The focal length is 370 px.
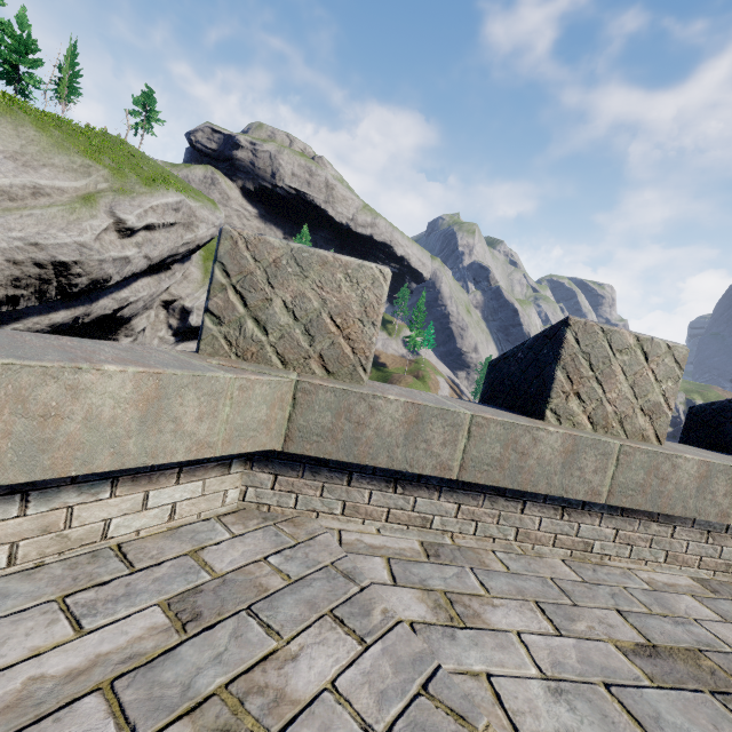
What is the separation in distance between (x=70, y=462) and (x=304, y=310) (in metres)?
1.75

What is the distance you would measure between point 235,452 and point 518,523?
237cm

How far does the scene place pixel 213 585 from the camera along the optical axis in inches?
75.4

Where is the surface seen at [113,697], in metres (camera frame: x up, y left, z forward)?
(-1.17, 0.89, 1.29)

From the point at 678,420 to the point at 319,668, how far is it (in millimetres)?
104308

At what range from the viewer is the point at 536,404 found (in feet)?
11.2

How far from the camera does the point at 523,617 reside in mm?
2195

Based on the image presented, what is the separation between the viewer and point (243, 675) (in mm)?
1462

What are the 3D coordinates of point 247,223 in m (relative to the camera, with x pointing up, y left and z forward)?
(27.53, 22.88, 70.75)

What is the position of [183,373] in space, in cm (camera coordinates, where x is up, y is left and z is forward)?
(-4, 97, 194)

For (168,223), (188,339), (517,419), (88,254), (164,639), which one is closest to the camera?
(164,639)

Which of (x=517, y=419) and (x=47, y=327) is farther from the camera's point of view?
(x=47, y=327)

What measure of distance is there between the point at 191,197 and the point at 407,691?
45.2m

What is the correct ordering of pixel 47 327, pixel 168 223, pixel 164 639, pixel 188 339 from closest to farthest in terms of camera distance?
pixel 164 639 → pixel 47 327 → pixel 168 223 → pixel 188 339

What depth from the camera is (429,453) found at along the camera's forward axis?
2.78 m

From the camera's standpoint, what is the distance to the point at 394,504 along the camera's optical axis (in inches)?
114

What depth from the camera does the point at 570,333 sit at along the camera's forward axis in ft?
10.7

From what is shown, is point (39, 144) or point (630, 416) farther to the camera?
point (39, 144)

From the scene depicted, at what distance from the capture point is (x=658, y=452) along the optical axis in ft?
10.2

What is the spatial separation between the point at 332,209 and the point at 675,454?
251 ft

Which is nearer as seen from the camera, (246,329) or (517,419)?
(246,329)

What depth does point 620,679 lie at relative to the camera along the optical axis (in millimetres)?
1880

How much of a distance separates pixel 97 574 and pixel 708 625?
3849 millimetres
